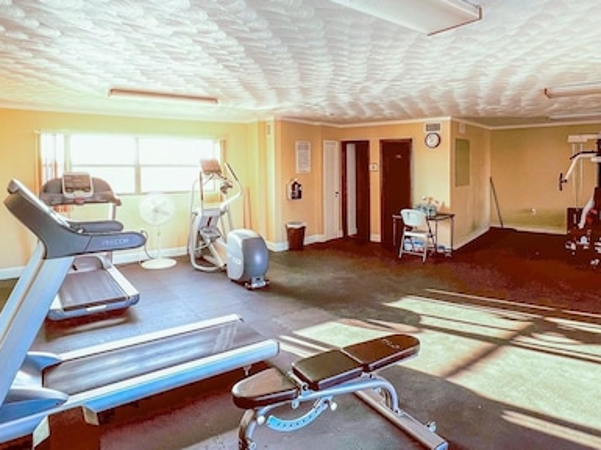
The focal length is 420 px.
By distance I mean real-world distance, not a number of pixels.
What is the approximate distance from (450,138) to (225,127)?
3.99m

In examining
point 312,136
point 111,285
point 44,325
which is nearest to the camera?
point 44,325

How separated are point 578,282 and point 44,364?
5.78 meters

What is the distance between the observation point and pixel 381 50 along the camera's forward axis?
296 cm

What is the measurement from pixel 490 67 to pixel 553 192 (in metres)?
6.35

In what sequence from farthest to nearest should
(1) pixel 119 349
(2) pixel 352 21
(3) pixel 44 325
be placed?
1. (3) pixel 44 325
2. (1) pixel 119 349
3. (2) pixel 352 21

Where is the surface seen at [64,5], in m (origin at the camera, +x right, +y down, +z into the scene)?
(-1.24, -1.17, 2.17)

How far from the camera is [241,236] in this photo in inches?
217

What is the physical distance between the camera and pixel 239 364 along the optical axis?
10.4 ft

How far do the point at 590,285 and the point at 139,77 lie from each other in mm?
5768

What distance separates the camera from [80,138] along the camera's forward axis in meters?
6.37

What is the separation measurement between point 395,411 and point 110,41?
118 inches

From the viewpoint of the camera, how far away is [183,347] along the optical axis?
3.36 meters

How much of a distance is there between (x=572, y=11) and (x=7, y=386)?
3.64m

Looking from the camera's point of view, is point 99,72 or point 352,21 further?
point 99,72

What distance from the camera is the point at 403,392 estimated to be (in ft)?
9.70

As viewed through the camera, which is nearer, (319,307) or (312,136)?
(319,307)

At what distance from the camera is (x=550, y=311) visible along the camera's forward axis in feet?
14.1

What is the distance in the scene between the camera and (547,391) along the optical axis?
9.43 ft

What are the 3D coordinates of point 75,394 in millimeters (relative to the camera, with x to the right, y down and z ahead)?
(-1313, 974, 2728)

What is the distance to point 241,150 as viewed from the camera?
7.81 meters

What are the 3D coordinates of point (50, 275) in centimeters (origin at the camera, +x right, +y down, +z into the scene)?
(-134, 25, 243)

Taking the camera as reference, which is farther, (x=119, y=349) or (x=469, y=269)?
(x=469, y=269)
